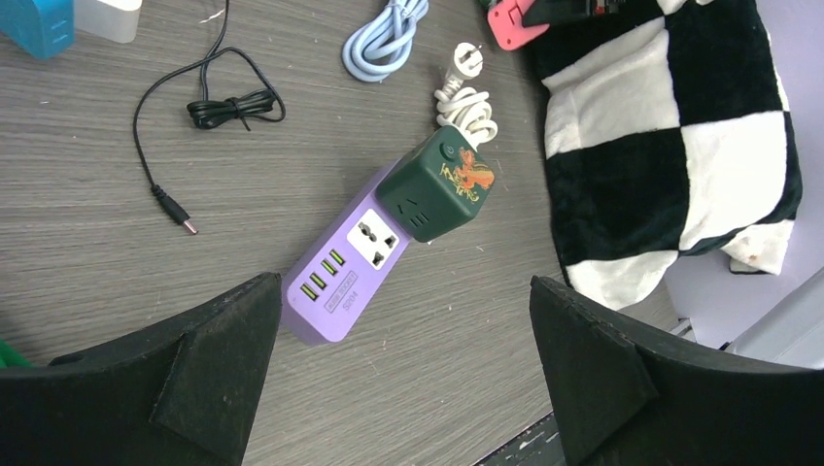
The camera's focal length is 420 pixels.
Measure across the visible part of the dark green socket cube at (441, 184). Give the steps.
True size ~ 7.6 cm
Endpoints: (397, 221), (478, 154)
Size in the image = sqrt((478 - 397)**2 + (221 - 154)**2) = 105 px
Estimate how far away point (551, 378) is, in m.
0.128
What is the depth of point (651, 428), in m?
0.075
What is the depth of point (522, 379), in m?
0.408
